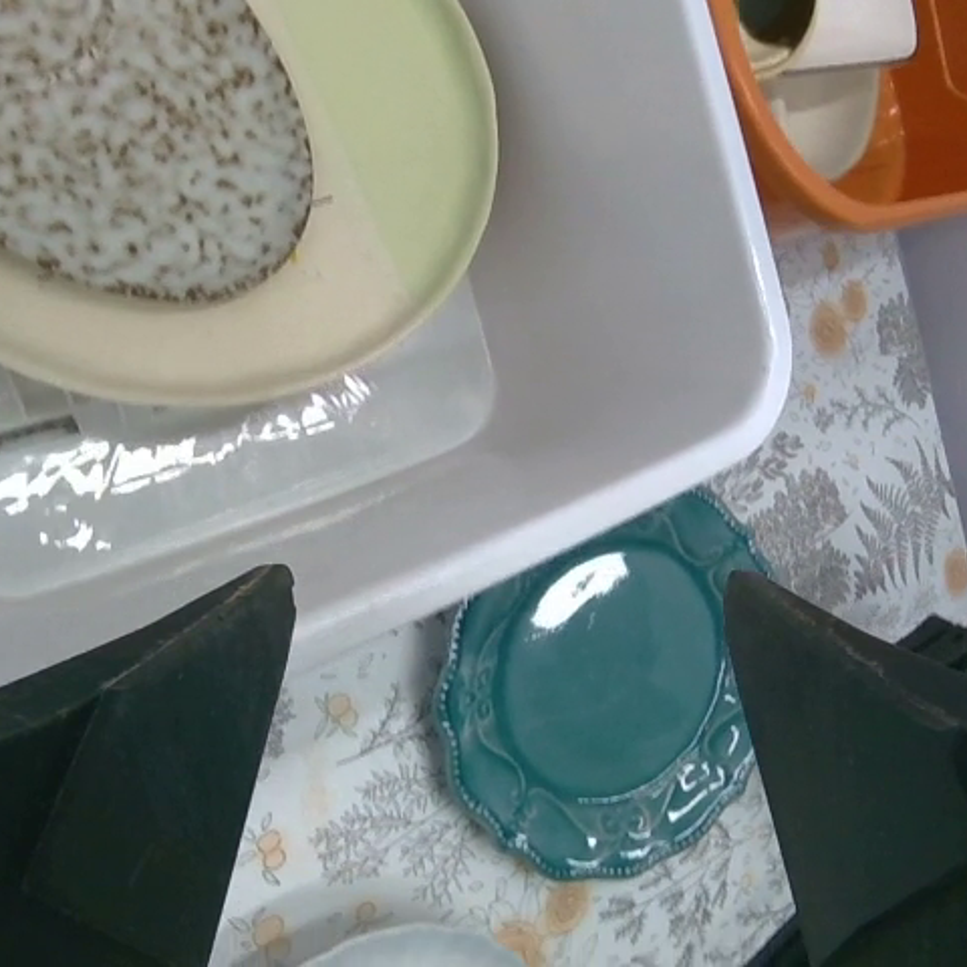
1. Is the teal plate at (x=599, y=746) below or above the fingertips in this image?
Below
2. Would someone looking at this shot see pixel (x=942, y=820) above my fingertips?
No
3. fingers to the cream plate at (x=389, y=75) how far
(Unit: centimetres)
21.2 cm
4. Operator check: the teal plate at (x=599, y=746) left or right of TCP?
Right
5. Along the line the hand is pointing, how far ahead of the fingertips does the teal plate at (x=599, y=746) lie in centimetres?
8.0 cm
